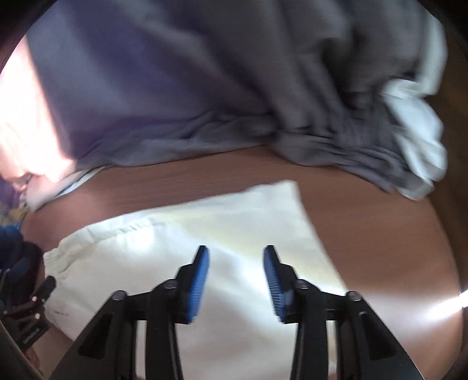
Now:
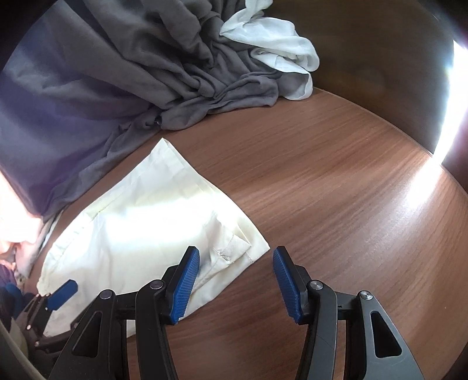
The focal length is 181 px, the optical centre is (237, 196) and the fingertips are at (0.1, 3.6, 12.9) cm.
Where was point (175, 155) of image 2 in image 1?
[303, 217]
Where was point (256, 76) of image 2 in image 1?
[392, 158]
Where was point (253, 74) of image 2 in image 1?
[390, 154]
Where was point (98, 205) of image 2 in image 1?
[170, 213]
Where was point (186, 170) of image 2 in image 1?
[313, 244]
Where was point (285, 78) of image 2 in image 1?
[413, 177]
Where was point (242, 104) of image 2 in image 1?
[366, 175]
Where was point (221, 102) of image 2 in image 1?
[348, 160]
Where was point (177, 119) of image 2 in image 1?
[297, 149]
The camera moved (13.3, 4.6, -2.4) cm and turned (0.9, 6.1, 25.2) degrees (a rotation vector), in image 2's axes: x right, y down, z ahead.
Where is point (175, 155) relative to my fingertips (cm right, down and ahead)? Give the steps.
Match in image 1: (303, 217)
Lens distortion: small
With the camera's turn undone = (303, 217) rotated by (-0.9, -6.1, -25.2) degrees = (286, 194)
Disparity in x = 286 - 175 = 111 px
Pixels from centre = 286 - 237 = 49 px
Depth = (focal length * move right - pixels from centre * move ahead) / disparity = (181 * 13.3 - 49 * (-2.4)) / 111 = (2407.3 - (-117.6)) / 111 = 2524.9 / 111 = 22.7 cm
Right of the camera ≈ -8.2 cm
Down from the camera ≈ -5.5 cm
Offset = (right, down, depth) - fingertips = (-8.2, -5.5, 22.7) - (0.1, 3.6, 12.9) = (-8.3, -9.1, 9.8) cm
Would the fingertips close on that exact spot? no
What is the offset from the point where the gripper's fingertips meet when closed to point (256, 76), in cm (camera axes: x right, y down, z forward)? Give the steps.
Match in image 1: (392, 158)
Lens distortion: too large to triangulate
Depth by eye ≈ 23.3 cm
Right of the camera ≈ 2.9 cm
Down from the camera ≈ -18.5 cm
Offset = (right, down, depth) - fingertips = (2.9, -18.5, 23.3) - (0.1, 3.6, 12.9) = (2.8, -22.1, 10.4) cm
Would the fingertips close on that exact spot? no
